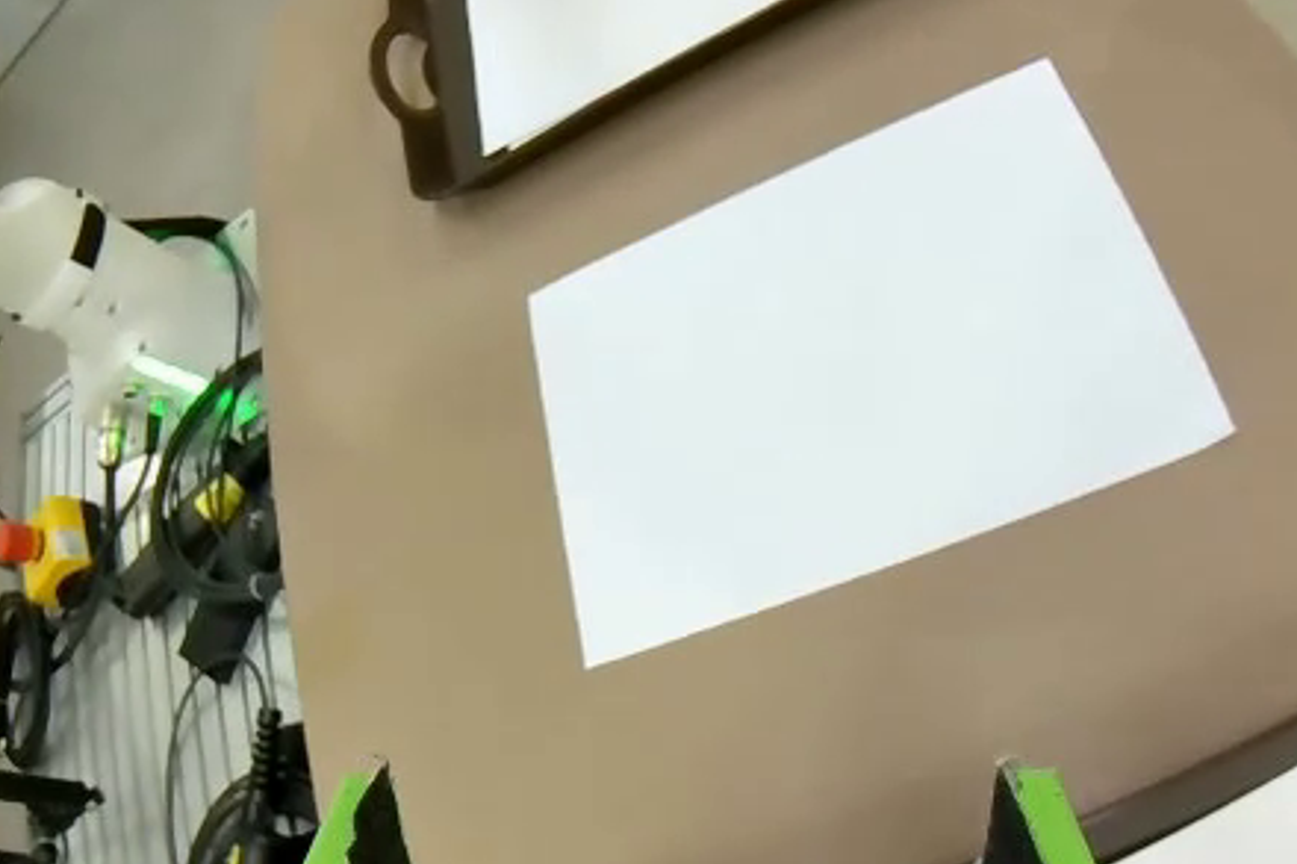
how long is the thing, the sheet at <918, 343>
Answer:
29.4 cm
